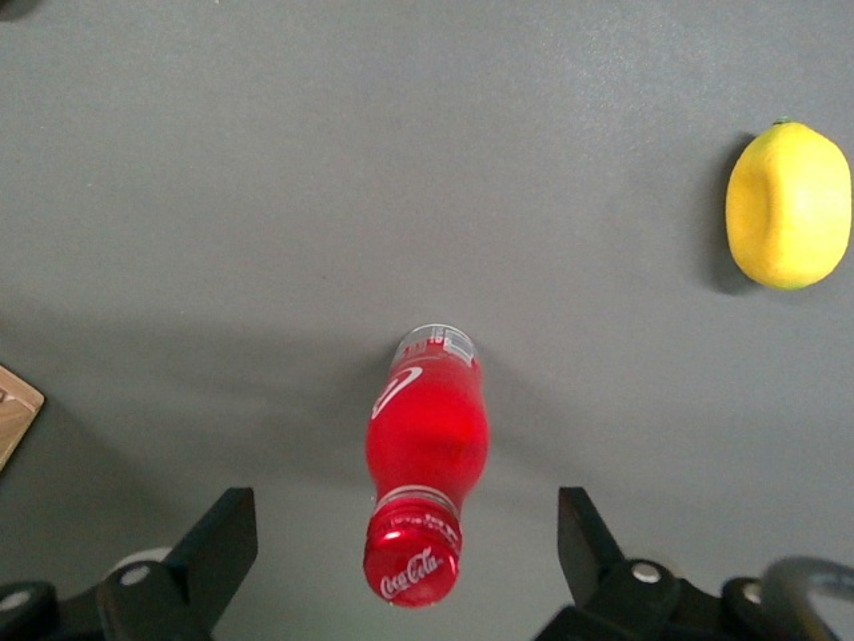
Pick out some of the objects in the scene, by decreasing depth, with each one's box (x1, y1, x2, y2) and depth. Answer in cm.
brown wooden block: [0, 367, 44, 470], 31.4 cm
yellow lemon: [726, 120, 851, 290], 24.9 cm
red coca-cola bottle: [363, 325, 488, 608], 18.0 cm

